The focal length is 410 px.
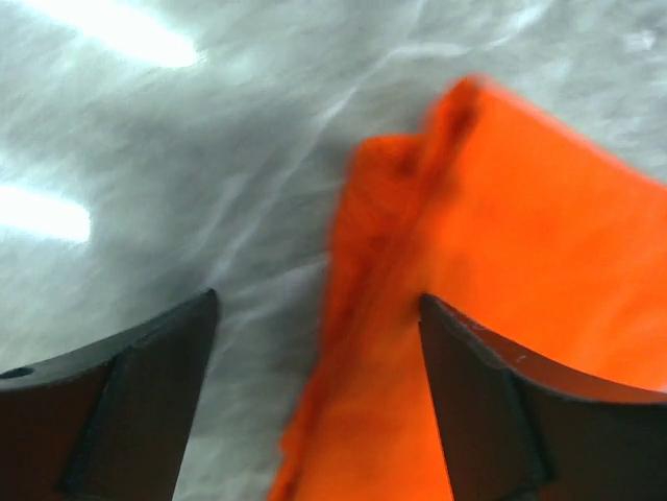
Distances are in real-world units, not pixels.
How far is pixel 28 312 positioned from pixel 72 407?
3.37 inches

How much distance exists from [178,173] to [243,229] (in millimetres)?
29

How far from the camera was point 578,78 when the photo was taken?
0.173 metres

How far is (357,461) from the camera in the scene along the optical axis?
0.551 feet

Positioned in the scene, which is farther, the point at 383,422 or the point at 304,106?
the point at 383,422

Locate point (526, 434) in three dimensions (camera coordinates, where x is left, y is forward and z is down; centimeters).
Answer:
(-3.2, 6.6, 3.0)

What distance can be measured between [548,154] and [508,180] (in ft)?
0.063

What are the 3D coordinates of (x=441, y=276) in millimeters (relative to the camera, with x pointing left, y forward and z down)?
(-42, 157, 9)

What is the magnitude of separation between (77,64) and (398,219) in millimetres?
112

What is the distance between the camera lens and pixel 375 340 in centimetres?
15.5

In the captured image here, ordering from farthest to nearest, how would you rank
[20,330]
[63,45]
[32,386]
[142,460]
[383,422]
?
1. [383,422]
2. [20,330]
3. [63,45]
4. [142,460]
5. [32,386]

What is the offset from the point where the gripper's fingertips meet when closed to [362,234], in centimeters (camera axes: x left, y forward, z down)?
(-1.7, 0.6, -2.5)

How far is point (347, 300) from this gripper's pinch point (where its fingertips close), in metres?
0.017

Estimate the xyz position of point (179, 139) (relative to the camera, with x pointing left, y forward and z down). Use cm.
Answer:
(4.9, 13.1, -3.7)

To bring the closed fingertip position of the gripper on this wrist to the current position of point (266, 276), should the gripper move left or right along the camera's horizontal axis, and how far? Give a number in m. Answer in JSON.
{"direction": "left", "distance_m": 0.019}

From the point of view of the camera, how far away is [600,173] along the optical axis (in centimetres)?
16.4

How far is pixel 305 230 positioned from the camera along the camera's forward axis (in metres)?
0.155

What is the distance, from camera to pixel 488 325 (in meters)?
0.174

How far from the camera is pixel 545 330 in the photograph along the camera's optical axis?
186 millimetres

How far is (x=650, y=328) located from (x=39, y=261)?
0.891 feet

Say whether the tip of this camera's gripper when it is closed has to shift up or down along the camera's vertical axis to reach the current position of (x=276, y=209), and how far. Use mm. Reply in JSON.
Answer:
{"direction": "up", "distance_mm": 34}

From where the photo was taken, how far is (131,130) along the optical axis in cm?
12.5

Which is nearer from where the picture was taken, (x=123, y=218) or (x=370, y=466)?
(x=123, y=218)

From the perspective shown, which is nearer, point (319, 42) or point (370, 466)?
point (319, 42)

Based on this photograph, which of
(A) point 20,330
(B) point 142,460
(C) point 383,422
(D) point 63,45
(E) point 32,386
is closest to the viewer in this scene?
(E) point 32,386

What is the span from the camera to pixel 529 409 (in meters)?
0.065

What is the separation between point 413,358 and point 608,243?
10.4 cm
